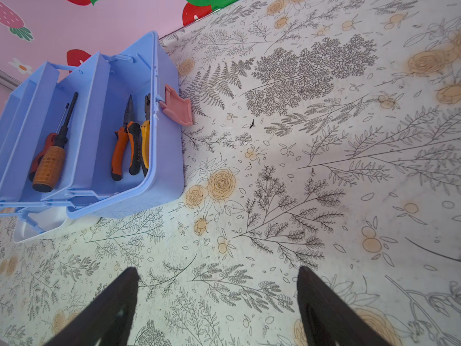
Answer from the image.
Question: gripper to the pink latch seen at (177, 104) move?? left right up down fwd back
Use inches.
Answer: Left by 2.3 in, up by 1.4 in, forward by 9.8 in.

Question: What forward distance along the gripper's pointing direction separates the fingertips from the screwdriver seen at (53, 150), in inches?
Answer: Approximately 8.2 in.

Question: which way to nudge the arm for the screwdriver seen at (53, 150), left or right
Answer: Left.

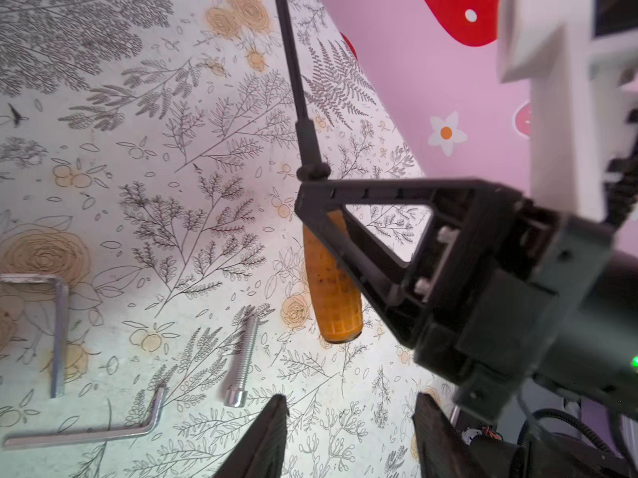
Question: What forward distance along the gripper's pointing direction separates the fingertips from the bolt, in inches?
Answer: Approximately 3.5 in.

Question: which way to nudge the arm for the bolt, left or right
Answer: Left.

